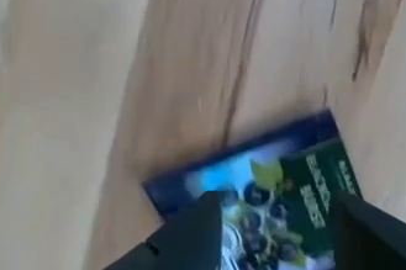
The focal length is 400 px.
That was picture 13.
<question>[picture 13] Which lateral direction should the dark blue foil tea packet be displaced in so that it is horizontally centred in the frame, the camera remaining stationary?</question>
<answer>left</answer>
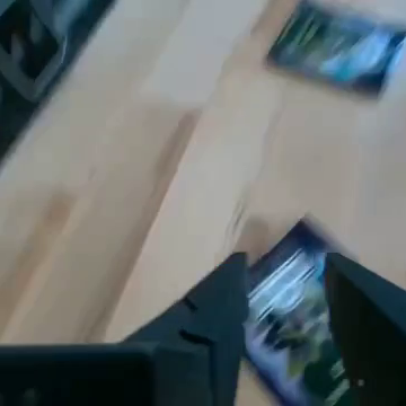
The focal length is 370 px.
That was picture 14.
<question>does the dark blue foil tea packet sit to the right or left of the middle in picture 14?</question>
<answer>right</answer>
